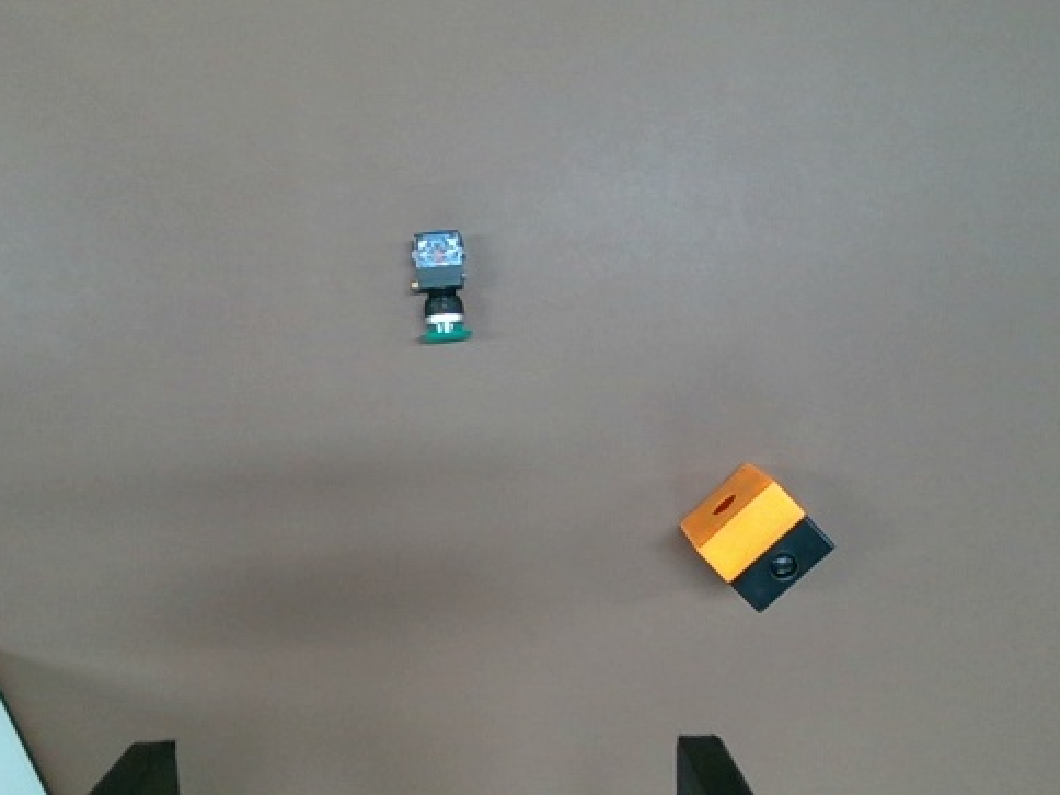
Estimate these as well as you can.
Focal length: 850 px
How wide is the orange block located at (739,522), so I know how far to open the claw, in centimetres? about 7.1cm
